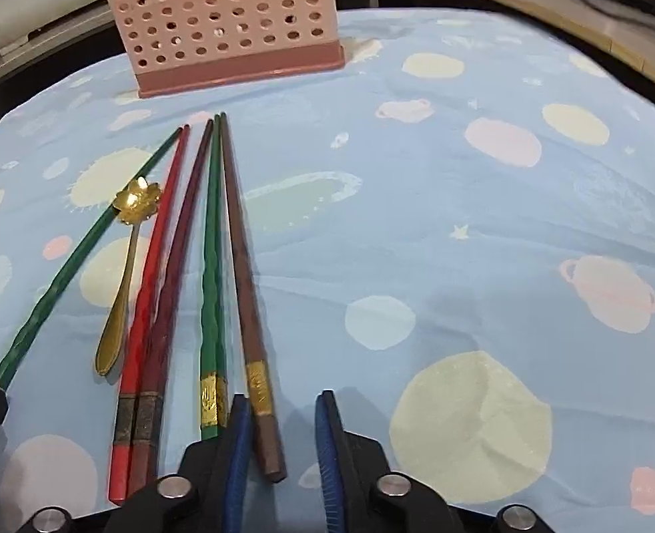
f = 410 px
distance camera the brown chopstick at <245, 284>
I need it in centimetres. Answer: 15.9 cm.
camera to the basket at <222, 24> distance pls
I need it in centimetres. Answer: 27.7 cm.
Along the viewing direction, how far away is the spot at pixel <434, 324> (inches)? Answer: 5.6 in.
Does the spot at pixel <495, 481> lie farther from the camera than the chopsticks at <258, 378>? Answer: No.
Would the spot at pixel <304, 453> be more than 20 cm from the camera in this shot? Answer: No.
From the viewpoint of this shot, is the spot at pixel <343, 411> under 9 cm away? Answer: No.
